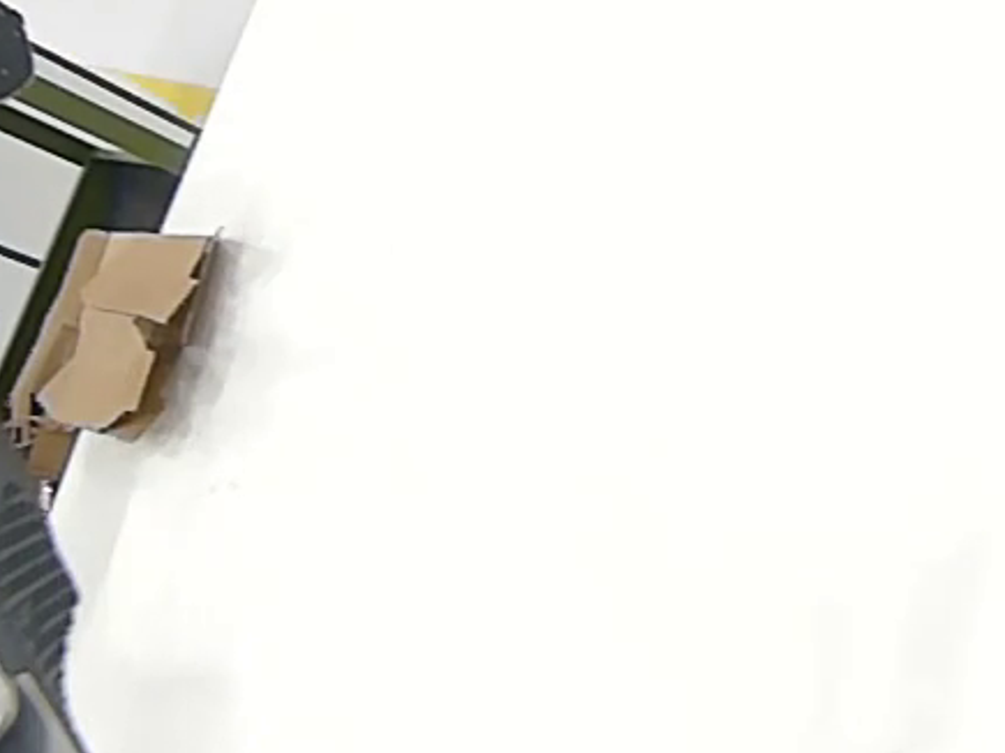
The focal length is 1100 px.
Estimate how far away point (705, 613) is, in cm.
41.9
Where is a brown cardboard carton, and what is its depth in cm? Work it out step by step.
Pixel: (109, 345)
Endpoints: (78, 429), (143, 234)
Span in the image = √((143 - 78)² + (429 - 234)²) = 206 px
Physical span ≈ 14.4 cm
Distance = focal length · physical span / span in the image = 1100 · 14.4 / 206 = 76.9 cm
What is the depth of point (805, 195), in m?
0.45
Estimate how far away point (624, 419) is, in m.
0.47
